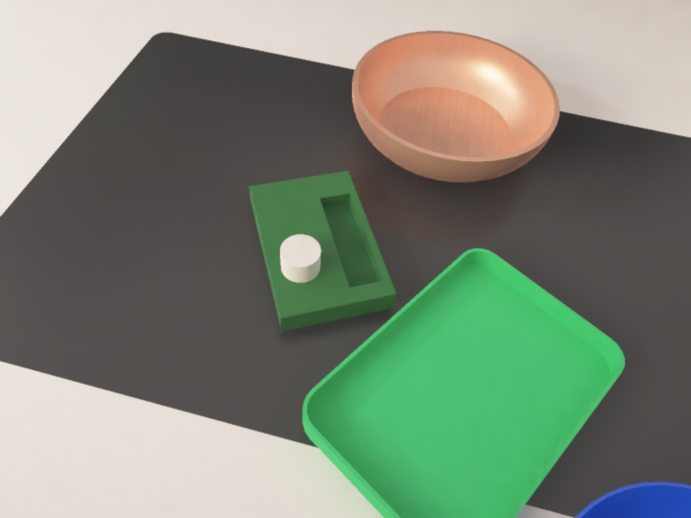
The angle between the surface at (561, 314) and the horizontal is 89 deg.
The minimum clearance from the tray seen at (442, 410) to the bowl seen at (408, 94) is 6.2 centimeters.
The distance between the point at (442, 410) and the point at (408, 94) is 31.6 centimeters.
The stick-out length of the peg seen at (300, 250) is 1.9 centimeters.
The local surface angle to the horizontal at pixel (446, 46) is 81 deg.
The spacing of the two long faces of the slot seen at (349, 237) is 2.5 centimeters.
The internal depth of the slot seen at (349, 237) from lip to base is 1.2 centimeters.
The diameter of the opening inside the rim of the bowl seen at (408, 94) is 17.0 centimeters.
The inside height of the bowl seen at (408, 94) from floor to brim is 4.4 centimeters.
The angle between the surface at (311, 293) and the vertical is 90 deg.
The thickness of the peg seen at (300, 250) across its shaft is 2.8 centimeters.
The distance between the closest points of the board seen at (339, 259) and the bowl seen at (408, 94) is 3.2 centimeters.
